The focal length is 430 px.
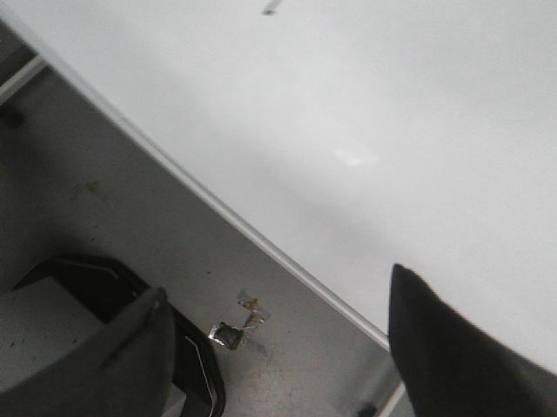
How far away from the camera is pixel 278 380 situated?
1.090m

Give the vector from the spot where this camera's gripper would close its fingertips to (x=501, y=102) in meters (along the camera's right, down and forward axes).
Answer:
(0.137, -0.092, 0.152)

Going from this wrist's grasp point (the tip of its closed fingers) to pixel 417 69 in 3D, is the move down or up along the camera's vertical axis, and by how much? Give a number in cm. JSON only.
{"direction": "up", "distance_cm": 11.8}

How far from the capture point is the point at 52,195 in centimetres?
116.1

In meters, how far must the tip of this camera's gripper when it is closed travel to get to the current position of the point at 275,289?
1.043

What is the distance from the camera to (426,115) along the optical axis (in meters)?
0.300

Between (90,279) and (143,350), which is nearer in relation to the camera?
(143,350)

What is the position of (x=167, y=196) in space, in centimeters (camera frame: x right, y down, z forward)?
(-29.7, -0.5, 117.4)

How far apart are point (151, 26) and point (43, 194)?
93.5 centimetres

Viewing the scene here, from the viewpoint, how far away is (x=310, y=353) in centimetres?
110.9

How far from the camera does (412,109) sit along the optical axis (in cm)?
30.3

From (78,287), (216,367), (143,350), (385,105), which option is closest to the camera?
(143,350)

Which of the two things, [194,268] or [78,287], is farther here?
[194,268]

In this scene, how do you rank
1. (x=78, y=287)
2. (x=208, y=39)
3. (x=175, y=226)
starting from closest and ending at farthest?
(x=208, y=39), (x=78, y=287), (x=175, y=226)

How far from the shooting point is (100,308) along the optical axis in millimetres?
927

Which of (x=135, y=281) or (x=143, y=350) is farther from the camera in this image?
(x=135, y=281)

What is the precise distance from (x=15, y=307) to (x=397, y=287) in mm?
801

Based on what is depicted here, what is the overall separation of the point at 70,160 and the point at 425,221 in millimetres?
1092

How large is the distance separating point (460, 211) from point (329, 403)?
91.5 centimetres

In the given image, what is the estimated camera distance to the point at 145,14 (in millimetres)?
389

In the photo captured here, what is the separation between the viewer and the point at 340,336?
3.680 ft

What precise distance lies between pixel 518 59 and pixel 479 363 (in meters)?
0.235

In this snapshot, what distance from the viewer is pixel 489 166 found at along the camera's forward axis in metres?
0.293

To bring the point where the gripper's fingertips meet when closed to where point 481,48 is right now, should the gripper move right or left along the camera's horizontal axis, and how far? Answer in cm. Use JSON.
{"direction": "right", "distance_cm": 12.0}

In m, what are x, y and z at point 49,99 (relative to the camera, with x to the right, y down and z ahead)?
(-0.640, -0.281, 1.222)

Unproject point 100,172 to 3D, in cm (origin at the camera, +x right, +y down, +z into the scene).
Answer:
(-48.1, -7.2, 118.3)

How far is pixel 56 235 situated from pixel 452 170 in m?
1.092
